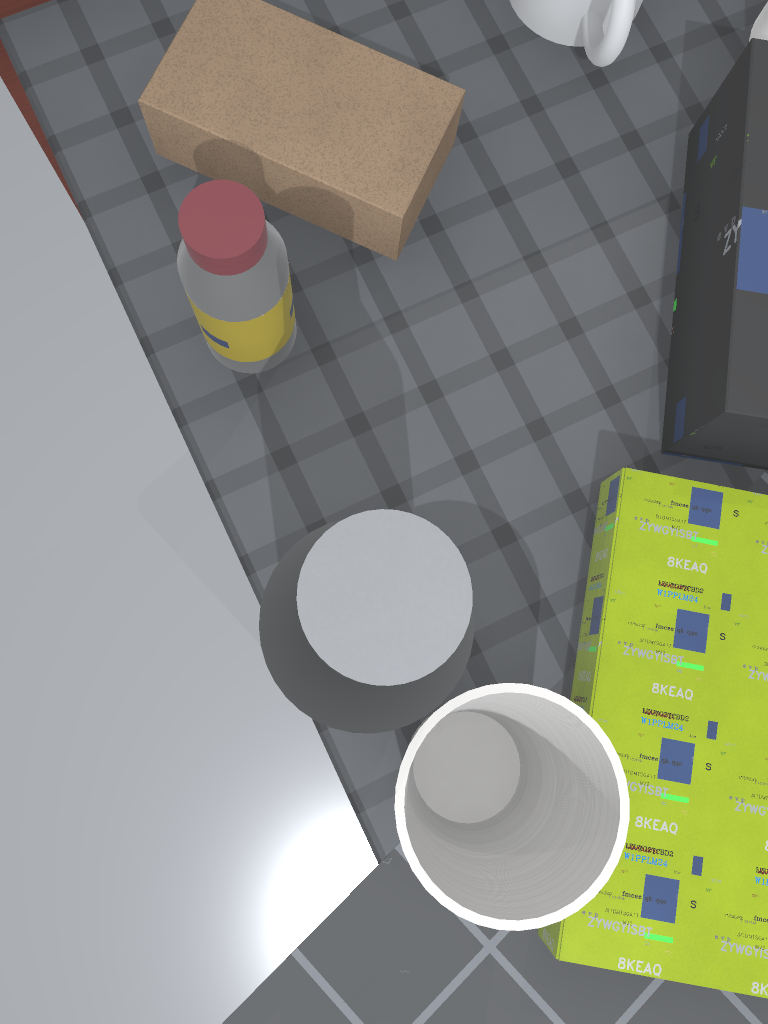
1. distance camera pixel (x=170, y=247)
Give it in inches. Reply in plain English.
Its depth is about 16 inches.
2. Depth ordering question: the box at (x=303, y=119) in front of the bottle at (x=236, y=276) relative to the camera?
No
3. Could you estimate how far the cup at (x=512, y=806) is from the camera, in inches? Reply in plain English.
It's about 14 inches away.
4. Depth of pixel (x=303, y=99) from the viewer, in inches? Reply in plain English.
It's roughly 15 inches from the lens.
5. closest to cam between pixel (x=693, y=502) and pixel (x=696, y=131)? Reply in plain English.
Pixel (x=693, y=502) is in front.
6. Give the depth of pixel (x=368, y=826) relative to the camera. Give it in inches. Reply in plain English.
Roughly 14 inches from the viewpoint.
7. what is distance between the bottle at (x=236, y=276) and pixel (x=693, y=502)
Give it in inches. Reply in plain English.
Best guess: 8 inches.
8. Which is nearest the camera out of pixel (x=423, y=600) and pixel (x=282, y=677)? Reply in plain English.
Pixel (x=423, y=600) is in front.
